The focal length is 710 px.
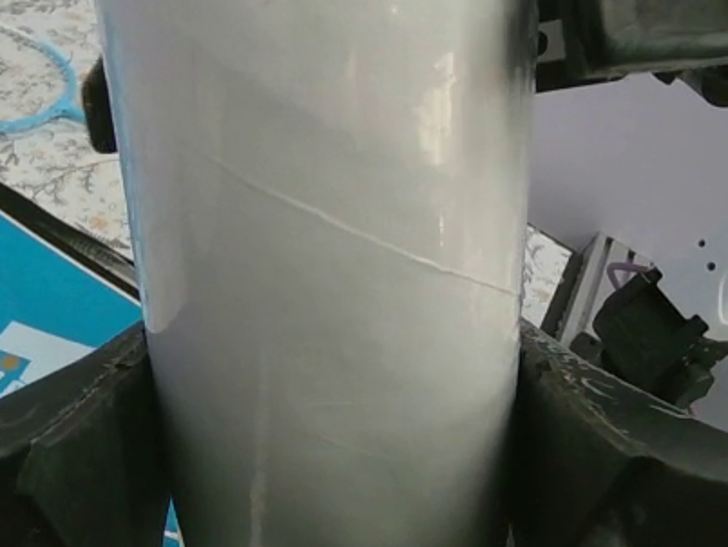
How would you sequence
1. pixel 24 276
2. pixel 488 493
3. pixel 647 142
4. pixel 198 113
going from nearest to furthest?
pixel 198 113
pixel 488 493
pixel 24 276
pixel 647 142

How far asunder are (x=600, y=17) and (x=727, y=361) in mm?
788

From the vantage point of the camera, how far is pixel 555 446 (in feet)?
0.339

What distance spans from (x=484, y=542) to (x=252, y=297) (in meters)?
0.057

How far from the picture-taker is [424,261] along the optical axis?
3.34 inches

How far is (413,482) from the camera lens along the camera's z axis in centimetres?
9.7

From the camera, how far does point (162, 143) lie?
8.2 cm

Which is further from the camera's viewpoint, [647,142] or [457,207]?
[647,142]

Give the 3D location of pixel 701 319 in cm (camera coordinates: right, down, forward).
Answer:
(23.2, 3.1, 49.2)

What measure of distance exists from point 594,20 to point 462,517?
7.0 centimetres

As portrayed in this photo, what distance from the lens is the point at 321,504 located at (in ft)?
0.315

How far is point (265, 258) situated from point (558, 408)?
0.157 feet

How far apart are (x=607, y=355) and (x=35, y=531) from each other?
0.530m

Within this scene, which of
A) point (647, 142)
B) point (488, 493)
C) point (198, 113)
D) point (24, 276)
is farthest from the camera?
point (647, 142)

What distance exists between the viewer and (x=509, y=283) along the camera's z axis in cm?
9.8

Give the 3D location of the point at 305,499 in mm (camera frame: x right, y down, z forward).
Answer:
(-8, 30, 96)

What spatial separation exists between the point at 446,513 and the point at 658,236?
81.4cm

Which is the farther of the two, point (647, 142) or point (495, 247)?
point (647, 142)

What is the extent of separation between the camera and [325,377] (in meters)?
0.088

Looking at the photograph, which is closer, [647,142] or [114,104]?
[114,104]

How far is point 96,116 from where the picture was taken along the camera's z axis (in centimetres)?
12.9

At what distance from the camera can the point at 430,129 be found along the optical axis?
0.259 ft

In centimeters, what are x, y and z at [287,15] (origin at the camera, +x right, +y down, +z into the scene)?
(-0.8, -2.7, 7.1)
